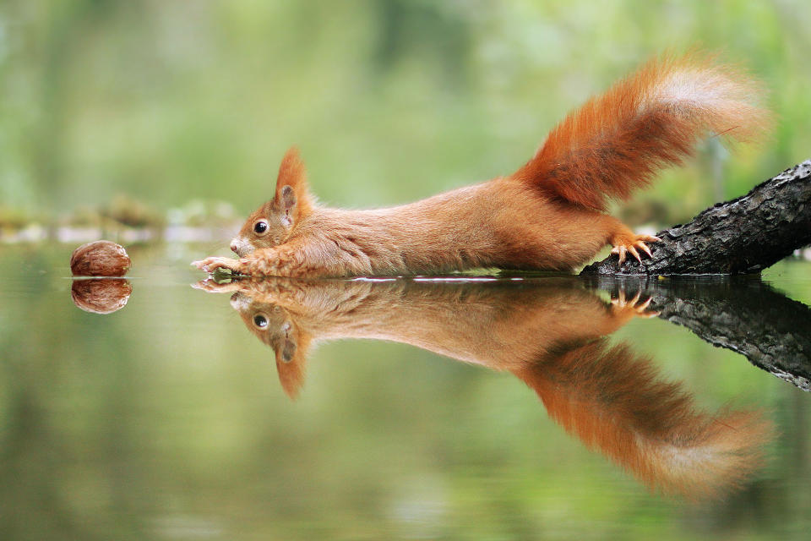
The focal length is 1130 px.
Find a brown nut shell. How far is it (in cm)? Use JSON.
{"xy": [100, 259], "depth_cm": 73.9}
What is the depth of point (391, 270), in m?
0.702
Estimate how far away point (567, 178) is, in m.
0.687
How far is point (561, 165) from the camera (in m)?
0.686
